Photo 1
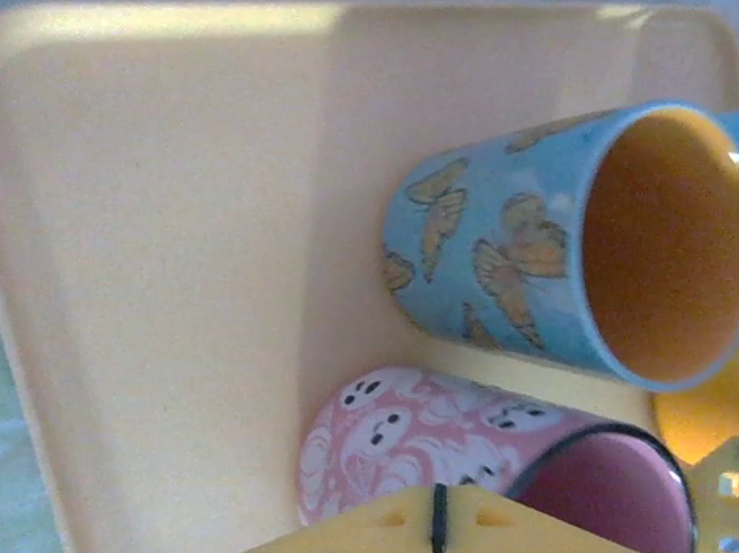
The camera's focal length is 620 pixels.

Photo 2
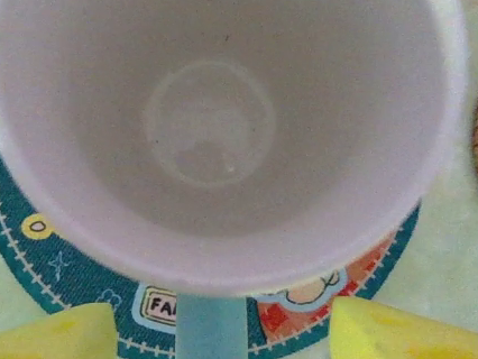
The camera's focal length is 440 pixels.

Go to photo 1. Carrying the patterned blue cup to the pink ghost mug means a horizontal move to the left in the frame.
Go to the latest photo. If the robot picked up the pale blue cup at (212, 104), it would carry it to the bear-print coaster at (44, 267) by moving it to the left in the frame.
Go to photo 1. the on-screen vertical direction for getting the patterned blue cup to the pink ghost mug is down
